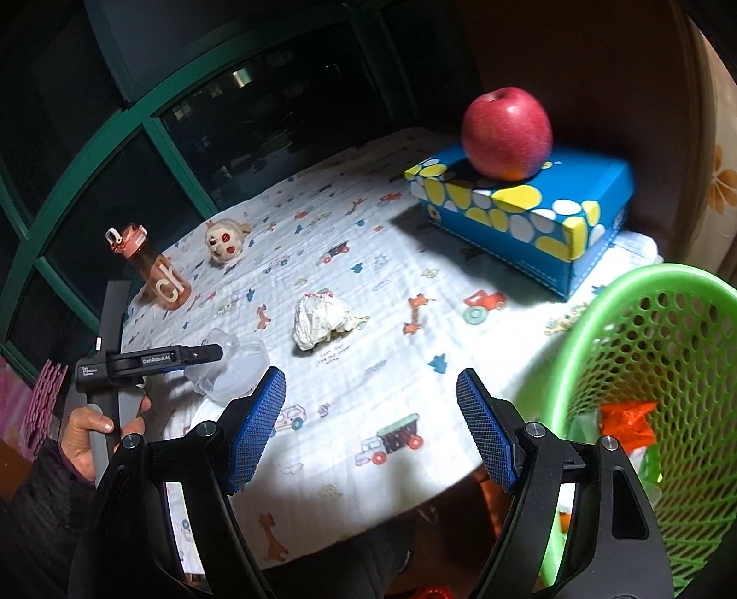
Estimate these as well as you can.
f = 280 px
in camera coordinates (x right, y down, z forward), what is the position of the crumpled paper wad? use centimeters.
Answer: (-4.7, 2.0, 26.2)
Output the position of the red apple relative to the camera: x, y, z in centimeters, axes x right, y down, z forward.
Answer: (10.7, -12.9, 17.6)
